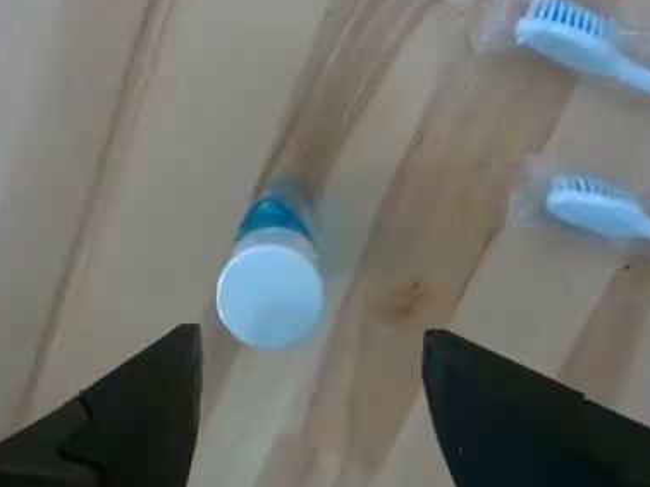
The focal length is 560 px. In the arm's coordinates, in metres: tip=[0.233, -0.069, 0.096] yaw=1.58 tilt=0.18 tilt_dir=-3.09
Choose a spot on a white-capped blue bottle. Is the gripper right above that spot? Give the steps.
White-capped blue bottle: pixel (270, 288)
Where the gripper would land: (311, 339)
Gap right in the image ≈ -0.009 m
Gap up in the image ≈ 0.011 m
Image right, in the arm's axes = (cos(yaw), sin(yaw)) = (cos(1.58), sin(1.58)) = (-0.009, 1.000)
Image up, in the arm's axes = (-sin(yaw), cos(yaw)) = (-1.000, -0.009)
Move = gap right × image right + gap up × image up = -0.009 × (-0.009, 1.000) + 0.011 × (-1.000, -0.009) = (-0.011, -0.009) m
Target = tip + move = (0.233, -0.069) + (-0.011, -0.009) = (0.222, -0.078) m
Distance to move = √((-0.011)² + (-0.009)²) = 0.014 m
Lined up (within 0.02 m)? 0.014 < 0.02, so yes
